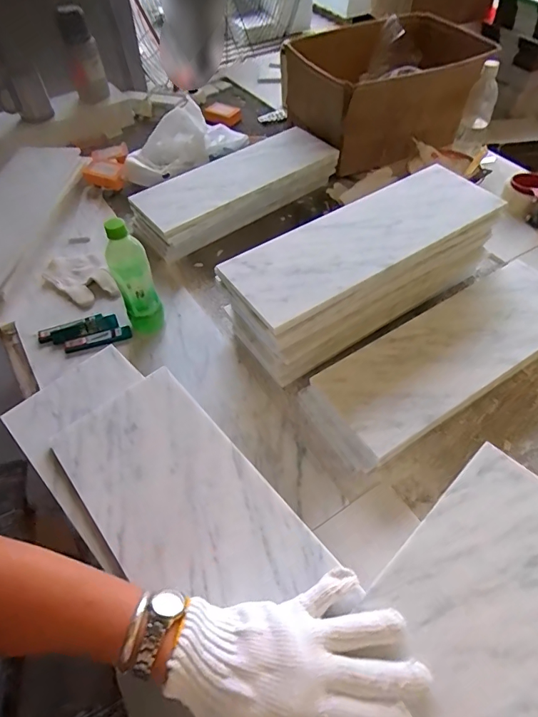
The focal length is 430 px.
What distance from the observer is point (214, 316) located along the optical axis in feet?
2.634

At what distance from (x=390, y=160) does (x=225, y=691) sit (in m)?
1.109

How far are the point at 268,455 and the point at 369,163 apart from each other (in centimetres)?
79.5

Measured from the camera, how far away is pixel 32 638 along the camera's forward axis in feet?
0.955

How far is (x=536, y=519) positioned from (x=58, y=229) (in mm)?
964

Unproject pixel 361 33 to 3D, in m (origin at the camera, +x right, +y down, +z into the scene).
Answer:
(0.248, -0.874, 1.165)

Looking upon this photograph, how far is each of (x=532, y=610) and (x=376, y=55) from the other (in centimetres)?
135.6

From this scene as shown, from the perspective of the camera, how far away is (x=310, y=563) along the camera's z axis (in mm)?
390

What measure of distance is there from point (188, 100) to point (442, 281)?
751 millimetres

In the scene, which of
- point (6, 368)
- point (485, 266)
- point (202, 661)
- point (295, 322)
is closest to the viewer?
point (202, 661)

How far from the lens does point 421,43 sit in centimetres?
115.5

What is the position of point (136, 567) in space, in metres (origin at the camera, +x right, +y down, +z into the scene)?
(-0.120, 0.190, 0.393)

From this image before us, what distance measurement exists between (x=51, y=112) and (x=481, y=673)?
1.381 meters

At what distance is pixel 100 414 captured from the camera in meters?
0.493

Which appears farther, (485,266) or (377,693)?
(485,266)

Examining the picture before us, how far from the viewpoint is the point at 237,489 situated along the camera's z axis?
0.437 meters

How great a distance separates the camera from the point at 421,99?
0.961 meters

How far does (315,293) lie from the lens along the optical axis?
59.1cm

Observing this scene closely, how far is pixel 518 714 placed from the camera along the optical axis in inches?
12.41

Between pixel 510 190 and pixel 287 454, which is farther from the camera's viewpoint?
pixel 510 190

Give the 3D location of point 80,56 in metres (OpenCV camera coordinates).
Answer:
(-0.521, -0.834, 1.199)

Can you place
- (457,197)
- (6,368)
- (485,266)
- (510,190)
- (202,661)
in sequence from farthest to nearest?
(6,368)
(510,190)
(485,266)
(457,197)
(202,661)
